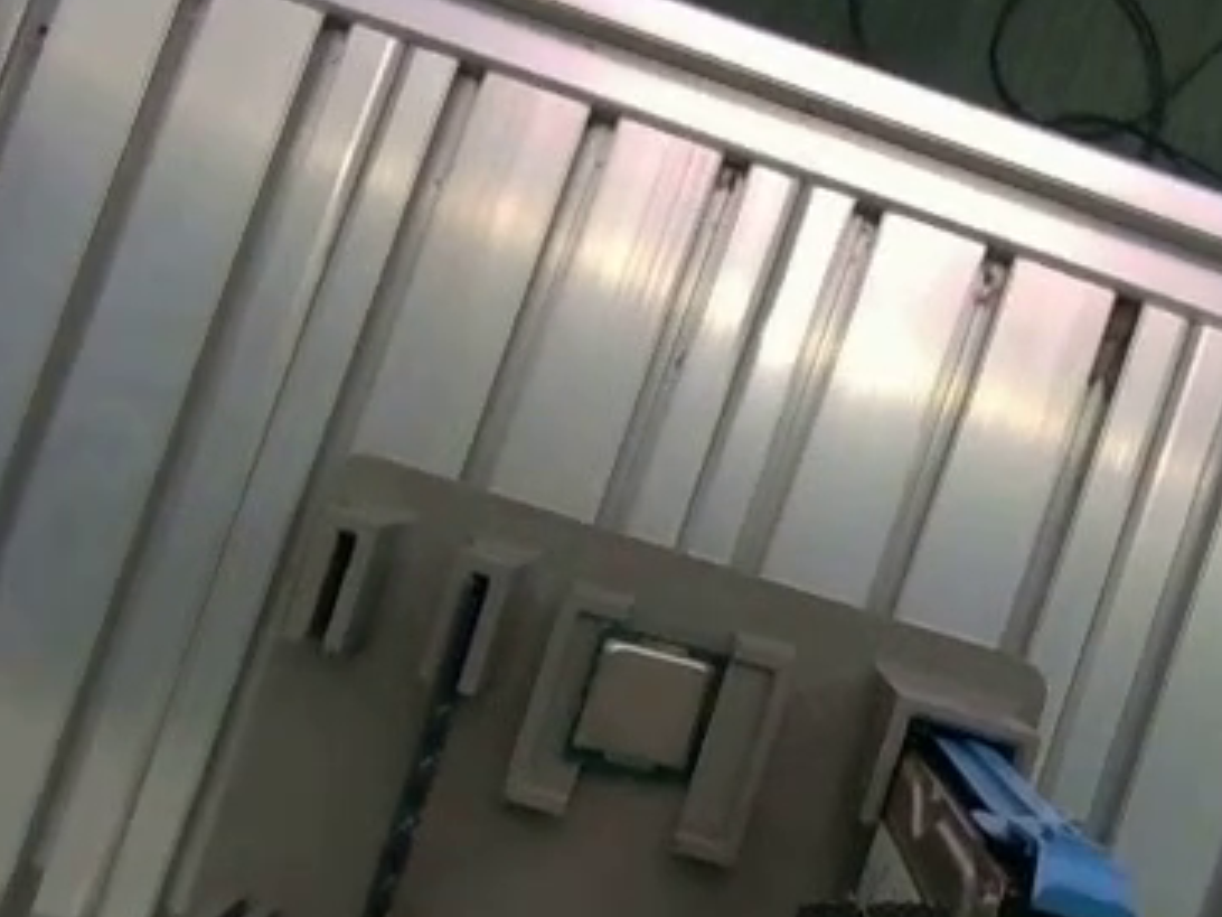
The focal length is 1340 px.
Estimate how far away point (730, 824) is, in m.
0.356
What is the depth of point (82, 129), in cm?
37.3
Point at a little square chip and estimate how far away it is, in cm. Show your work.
Pixel: (642, 700)
Edge pixels: (625, 768), (662, 649)
Apparent size = √((662 - 625)² + (768 - 649)²) = 125 px
True size ≈ 3.3 cm
Depth = focal length · true size / apparent size = 1340 · 3.3 / 125 = 35.4 cm
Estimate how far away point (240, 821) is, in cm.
36.2
